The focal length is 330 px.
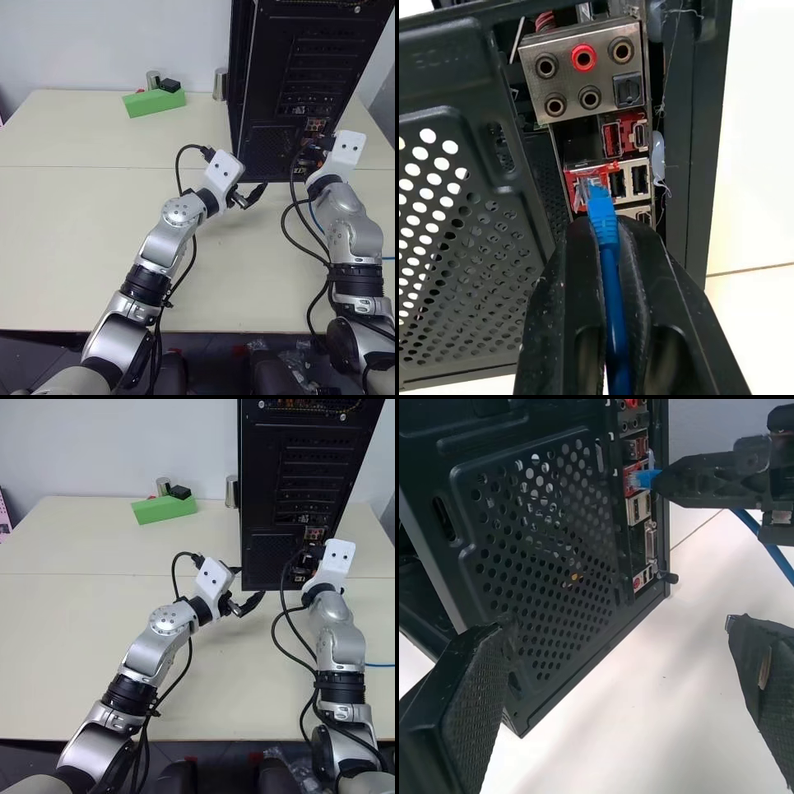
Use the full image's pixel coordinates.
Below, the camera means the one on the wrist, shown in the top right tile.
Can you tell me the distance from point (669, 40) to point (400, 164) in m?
0.097

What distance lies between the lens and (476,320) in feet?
0.536

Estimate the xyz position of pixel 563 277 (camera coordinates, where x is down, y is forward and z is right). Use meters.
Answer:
(0.016, 0.066, -0.007)

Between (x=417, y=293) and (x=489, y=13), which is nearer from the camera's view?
(x=489, y=13)

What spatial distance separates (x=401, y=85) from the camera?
0.298 feet

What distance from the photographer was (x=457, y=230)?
0.413ft

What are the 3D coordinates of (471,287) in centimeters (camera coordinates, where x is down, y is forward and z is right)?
(4.2, 14.8, -5.9)

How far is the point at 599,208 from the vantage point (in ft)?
0.319

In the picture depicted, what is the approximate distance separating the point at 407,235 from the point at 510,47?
0.082m

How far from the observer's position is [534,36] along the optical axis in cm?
10.0

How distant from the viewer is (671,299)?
6.3cm

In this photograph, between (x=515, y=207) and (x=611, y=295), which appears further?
(x=515, y=207)

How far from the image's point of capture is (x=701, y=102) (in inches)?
4.42

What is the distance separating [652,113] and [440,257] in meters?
0.105

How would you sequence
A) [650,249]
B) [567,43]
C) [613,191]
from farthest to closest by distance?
[613,191]
[567,43]
[650,249]

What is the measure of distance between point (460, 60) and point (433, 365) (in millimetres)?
175

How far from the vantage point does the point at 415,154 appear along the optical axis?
10.3cm
